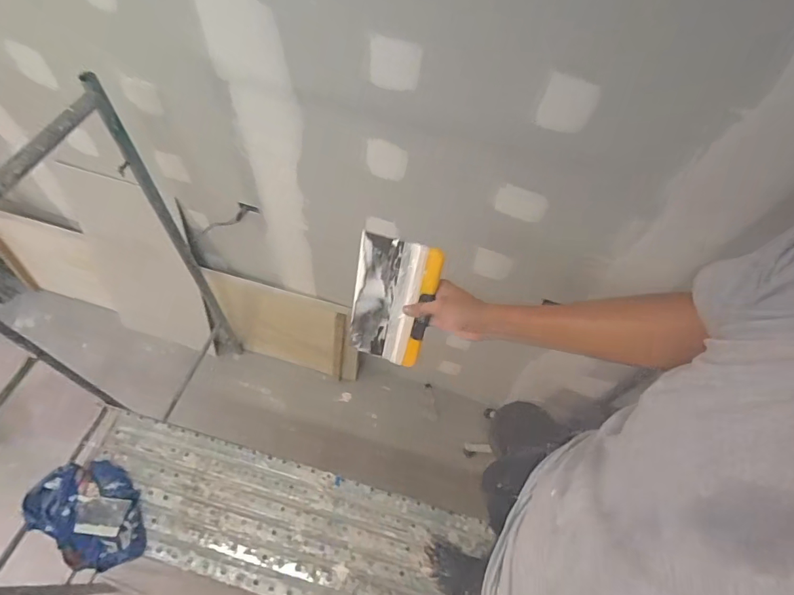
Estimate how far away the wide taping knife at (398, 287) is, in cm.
69.7
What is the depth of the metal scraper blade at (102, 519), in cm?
135.9
